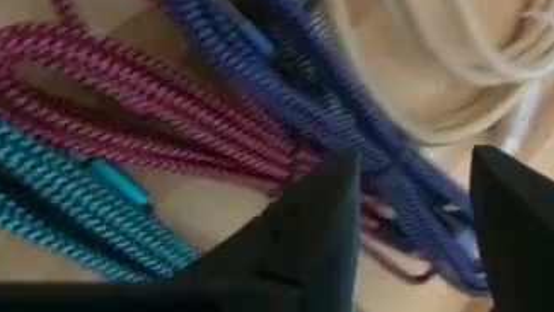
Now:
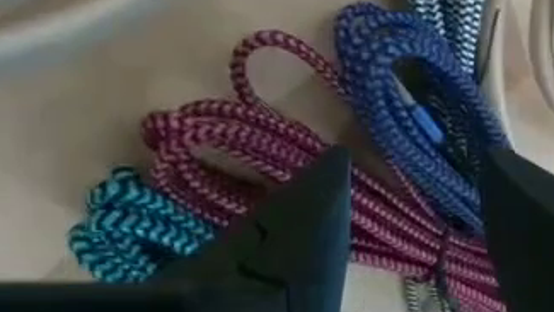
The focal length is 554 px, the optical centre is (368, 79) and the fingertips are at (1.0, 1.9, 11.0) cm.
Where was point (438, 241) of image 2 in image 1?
[289, 156]
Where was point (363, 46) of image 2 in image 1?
out of view
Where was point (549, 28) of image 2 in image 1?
out of view
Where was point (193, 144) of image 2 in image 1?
[14, 62]
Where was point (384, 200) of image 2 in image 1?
[227, 118]
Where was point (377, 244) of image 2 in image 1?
[226, 161]
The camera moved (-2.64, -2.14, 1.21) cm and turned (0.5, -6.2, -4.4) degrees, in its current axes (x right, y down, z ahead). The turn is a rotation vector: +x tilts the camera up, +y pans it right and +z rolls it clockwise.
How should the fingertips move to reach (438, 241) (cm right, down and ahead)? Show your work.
Same point in image 1: (289, 156)
Lens distortion: small
Without the rotation = (289, 156) rotated by (-0.5, 6.2, 4.4) degrees = (344, 156)
Parallax in x = 344 - 438 = -94 px
Pixels from centre = 344 - 368 = -24 px
Depth = (focal length * move right - pixels from centre * move ahead) / parallax = (554 * (-2.64) - (-24) * 1.21) / (-94) = (-1462.56 - (-29.04)) / (-94) = -1433.52 / (-94) = 15.3 cm
Right of the camera = (x - centre x) * depth / focal length = (438 - 368) * 15.3 / 554 = 1.9 cm
Down from the camera = (y - centre y) * depth / focal length = (241 - 79) * 15.3 / 554 = 4.5 cm
From the fingertips = (right, down, depth) - fingertips = (1.9, 4.5, 15.3) - (1.0, 1.9, 11.0) = (0.9, 2.6, 4.3) cm
Between the fingers? no
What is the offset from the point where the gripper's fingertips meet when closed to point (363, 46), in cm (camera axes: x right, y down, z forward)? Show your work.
Same point in image 1: out of view, so can't triangulate
Estimated depth ≈ 12.2 cm
Right of the camera = (x - centre x) * depth / focal length = (363 - 368) * 12.2 / 554 = -0.1 cm
Down from the camera = (y - centre y) * depth / focal length = (46 - 79) * 12.2 / 554 = -0.7 cm
From the fingertips = (right, down, depth) - fingertips = (-0.1, -0.7, 12.2) - (1.0, 1.9, 11.0) = (-1.1, -2.6, 1.2) cm
Between the fingers? no
